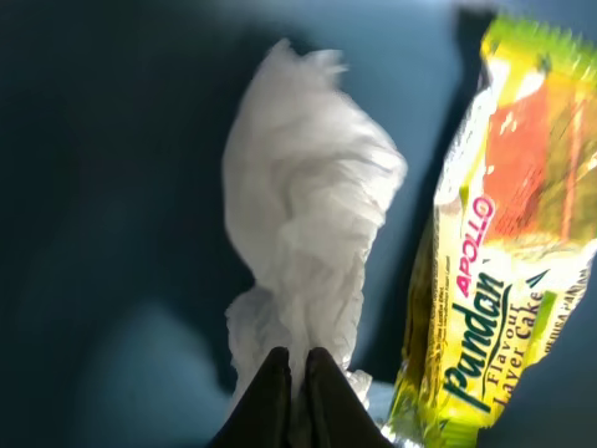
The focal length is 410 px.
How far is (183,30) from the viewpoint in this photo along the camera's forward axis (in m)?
0.12

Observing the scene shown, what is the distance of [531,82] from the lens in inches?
4.47

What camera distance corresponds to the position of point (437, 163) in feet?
0.44

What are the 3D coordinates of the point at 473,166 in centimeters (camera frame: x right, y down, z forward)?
(5.4, -1.8, 12.5)

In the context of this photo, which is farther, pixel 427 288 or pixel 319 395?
pixel 427 288

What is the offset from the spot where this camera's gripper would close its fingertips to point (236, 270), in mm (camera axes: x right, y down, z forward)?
(-18, -19, 32)

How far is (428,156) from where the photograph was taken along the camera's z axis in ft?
0.44

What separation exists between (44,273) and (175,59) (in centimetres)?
7.6

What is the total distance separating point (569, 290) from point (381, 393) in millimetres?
69

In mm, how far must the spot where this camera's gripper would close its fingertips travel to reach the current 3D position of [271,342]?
16

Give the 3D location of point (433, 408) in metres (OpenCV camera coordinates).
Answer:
(0.042, 0.057, 0.124)

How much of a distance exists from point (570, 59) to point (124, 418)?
0.17m

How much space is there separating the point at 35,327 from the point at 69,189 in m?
0.04

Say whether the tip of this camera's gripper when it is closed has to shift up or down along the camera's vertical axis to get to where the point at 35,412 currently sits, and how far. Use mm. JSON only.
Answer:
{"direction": "down", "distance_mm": 24}

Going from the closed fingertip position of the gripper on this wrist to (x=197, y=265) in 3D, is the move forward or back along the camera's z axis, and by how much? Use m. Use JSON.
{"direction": "forward", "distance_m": 0.031}

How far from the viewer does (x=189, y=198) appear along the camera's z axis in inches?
4.89

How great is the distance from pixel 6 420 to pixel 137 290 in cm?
5.5

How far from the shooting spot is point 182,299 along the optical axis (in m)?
0.13

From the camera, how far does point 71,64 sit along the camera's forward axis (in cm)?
11.8

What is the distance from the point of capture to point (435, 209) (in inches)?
4.98

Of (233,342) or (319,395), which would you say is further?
(233,342)

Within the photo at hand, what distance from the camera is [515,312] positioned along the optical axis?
0.428 ft

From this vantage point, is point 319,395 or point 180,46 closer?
point 319,395

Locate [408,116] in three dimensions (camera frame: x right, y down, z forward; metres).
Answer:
(0.036, -0.035, 0.132)

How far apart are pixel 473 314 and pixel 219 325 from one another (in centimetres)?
8.1
